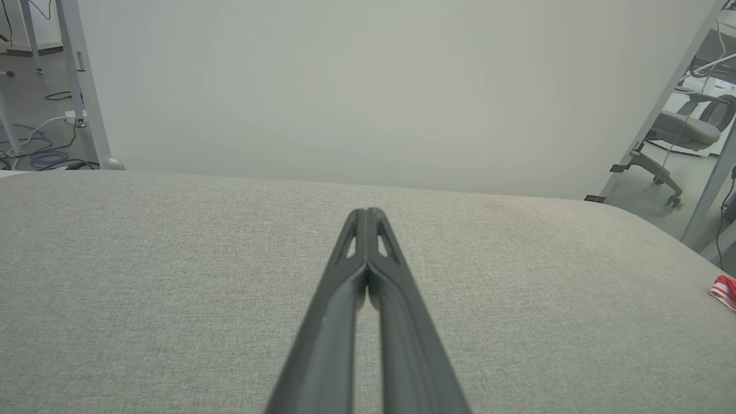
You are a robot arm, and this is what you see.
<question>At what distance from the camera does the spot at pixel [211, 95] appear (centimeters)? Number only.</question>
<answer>57.1</answer>
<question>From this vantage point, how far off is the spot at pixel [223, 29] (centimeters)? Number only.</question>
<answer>51.0</answer>
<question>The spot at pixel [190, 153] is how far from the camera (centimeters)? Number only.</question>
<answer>63.3</answer>
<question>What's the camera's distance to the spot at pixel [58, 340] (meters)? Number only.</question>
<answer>0.189</answer>
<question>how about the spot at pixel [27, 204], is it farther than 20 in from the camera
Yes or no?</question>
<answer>No.</answer>
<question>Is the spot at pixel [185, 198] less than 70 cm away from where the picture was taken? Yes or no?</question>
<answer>Yes.</answer>
